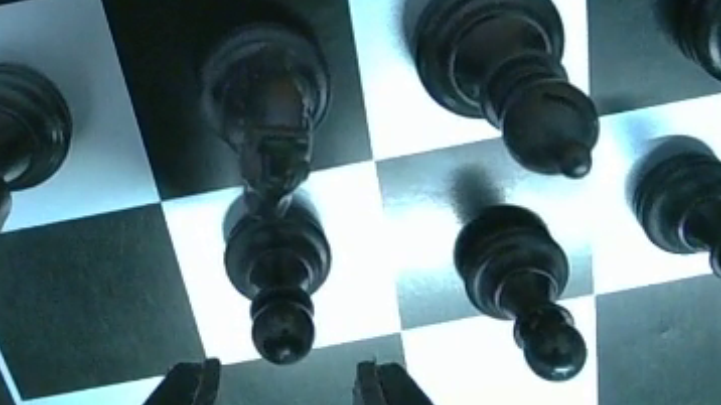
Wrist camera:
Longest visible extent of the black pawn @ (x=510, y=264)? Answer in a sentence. My estimate is 3cm.
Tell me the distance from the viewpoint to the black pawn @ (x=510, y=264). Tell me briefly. Maybe 11cm.
